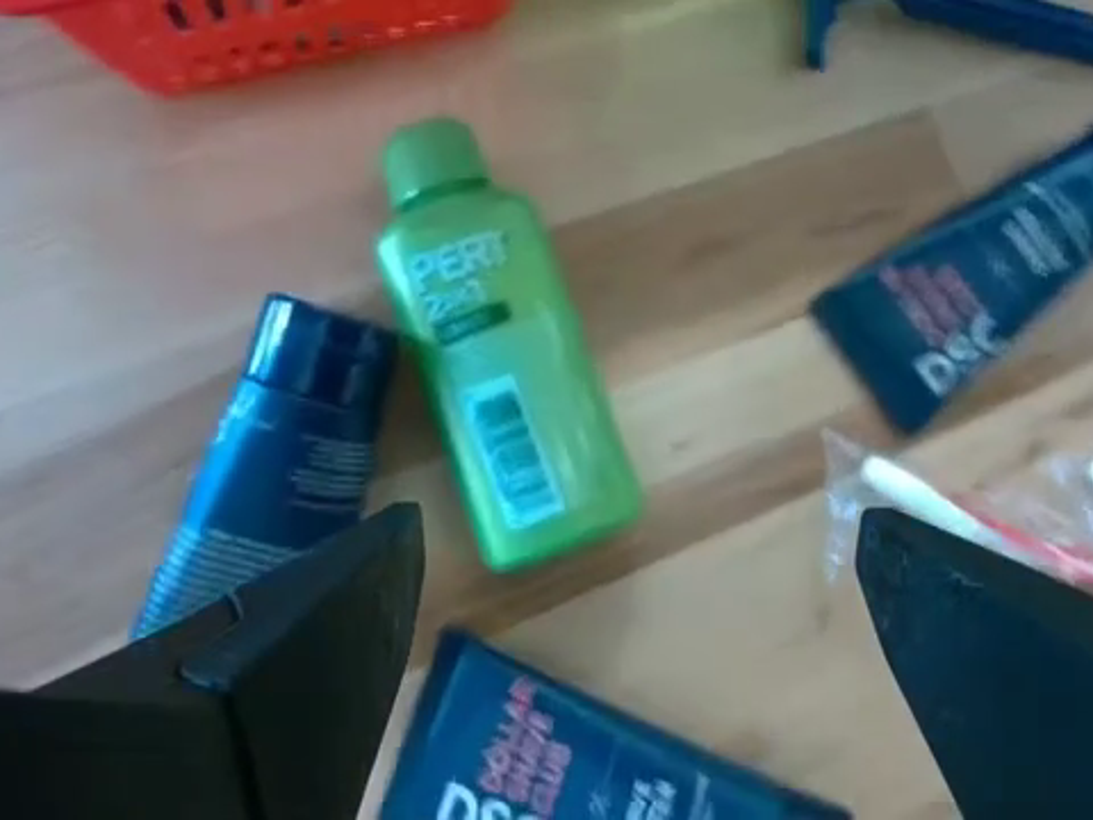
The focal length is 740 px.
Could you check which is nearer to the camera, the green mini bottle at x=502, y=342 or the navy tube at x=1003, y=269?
The green mini bottle, by the look of it.
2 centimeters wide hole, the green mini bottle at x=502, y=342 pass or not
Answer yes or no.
no
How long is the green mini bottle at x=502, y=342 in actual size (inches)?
Maybe 3.7 inches.
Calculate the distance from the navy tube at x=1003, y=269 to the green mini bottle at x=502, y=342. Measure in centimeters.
I get 13.4 centimeters.
